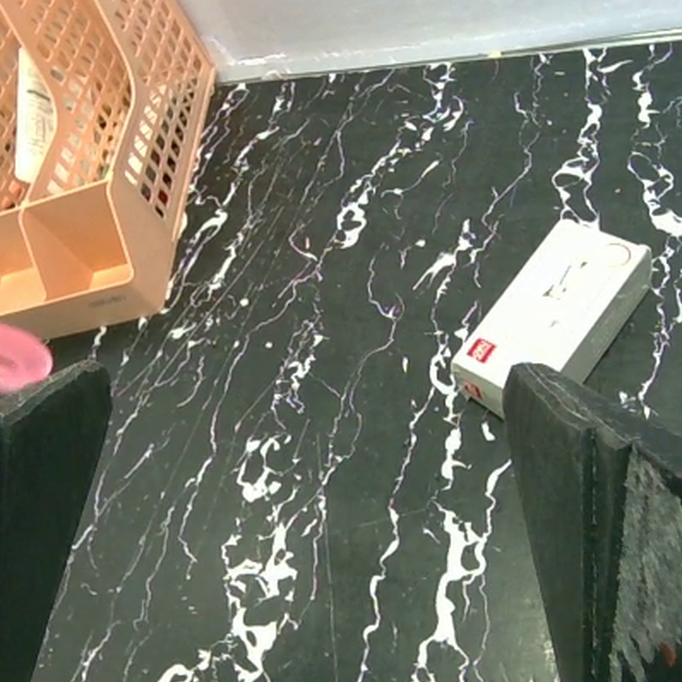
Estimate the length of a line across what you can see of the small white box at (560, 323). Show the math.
Physical span ~ 6.2 cm
Endpoints: (509, 284), (601, 355)
Span in pixels = sqrt((601 - 509)**2 + (355 - 284)**2) = 116 px
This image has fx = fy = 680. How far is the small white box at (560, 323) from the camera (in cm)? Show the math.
Distance = focal length * physical span / span in pixels = 680 * 6.2 / 116 = 36.3 cm
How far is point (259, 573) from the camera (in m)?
0.372
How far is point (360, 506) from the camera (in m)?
0.373
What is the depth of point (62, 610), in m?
0.405
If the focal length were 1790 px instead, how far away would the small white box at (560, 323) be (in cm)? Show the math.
Distance = focal length * physical span / span in pixels = 1790 * 6.2 / 116 = 95.7 cm
